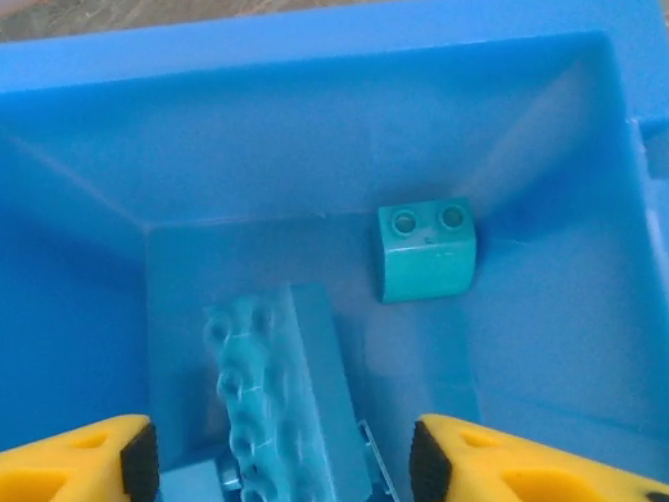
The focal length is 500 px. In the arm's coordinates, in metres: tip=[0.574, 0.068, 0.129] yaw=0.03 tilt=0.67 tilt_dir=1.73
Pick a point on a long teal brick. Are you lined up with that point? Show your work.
Long teal brick: pixel (278, 421)
Where the gripper would land if lowered straight down: (303, 407)
Offset right in the picture ~ -0.007 m
Offset up in the picture ~ -0.004 m
Picture right, in the arm's axes = (cos(yaw), sin(yaw)) = (cos(0.03), sin(0.03)) = (1.000, 0.030)
Picture up, in the arm's axes = (-sin(yaw), cos(yaw)) = (-0.030, 1.000)
Move = offset right * picture right + offset up * picture up = -0.007 * (1.000, 0.030) + (-0.004) * (-0.030, 1.000) = (-0.007, -0.004) m
Target = tip + move = (0.574, 0.068) + (-0.007, -0.004) = (0.567, 0.064) m
Distance to move = sqrt((-0.007)**2 + (-0.004)**2) = 0.008 m
Lined up (within 0.02 m)? 0.008 < 0.02, so yes
